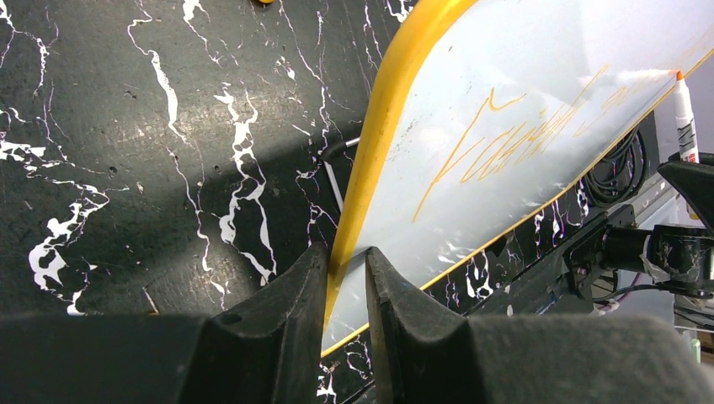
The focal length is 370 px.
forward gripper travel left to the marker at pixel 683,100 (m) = 0.14
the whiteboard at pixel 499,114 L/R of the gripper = right
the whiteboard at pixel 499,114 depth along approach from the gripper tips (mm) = 16
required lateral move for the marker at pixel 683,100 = right
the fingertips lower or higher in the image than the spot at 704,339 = higher
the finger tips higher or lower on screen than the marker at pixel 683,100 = lower
